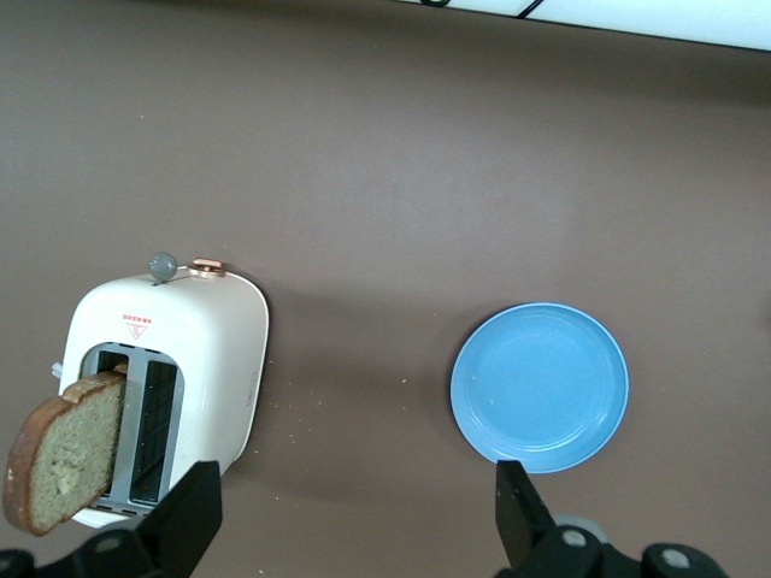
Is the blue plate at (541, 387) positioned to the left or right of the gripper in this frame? right
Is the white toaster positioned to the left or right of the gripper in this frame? left
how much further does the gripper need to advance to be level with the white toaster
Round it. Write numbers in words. nine inches
